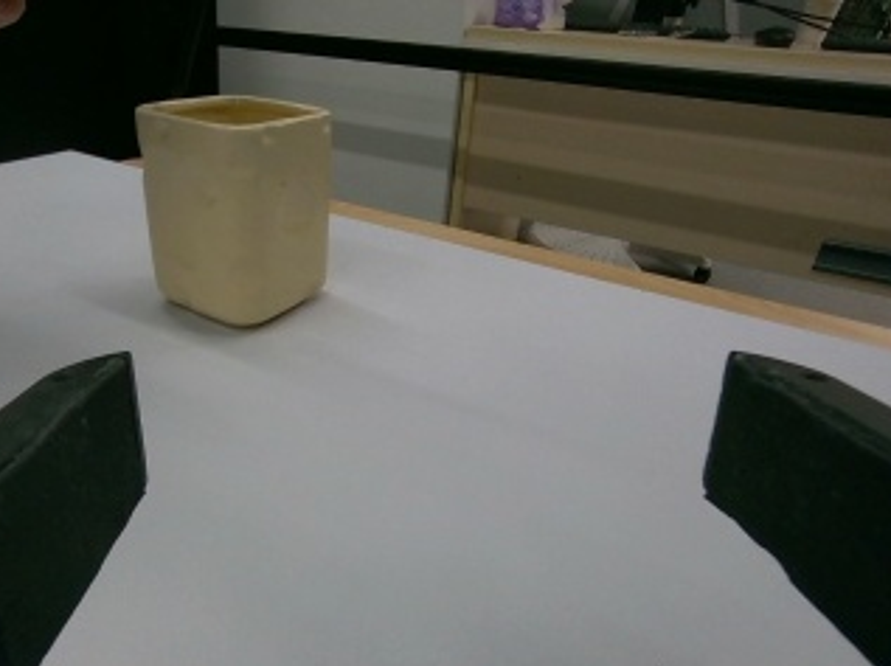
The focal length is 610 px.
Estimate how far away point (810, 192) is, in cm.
120.4
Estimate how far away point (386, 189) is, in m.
1.71
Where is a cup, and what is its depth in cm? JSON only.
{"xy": [234, 206], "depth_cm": 29.9}
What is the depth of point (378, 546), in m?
0.21
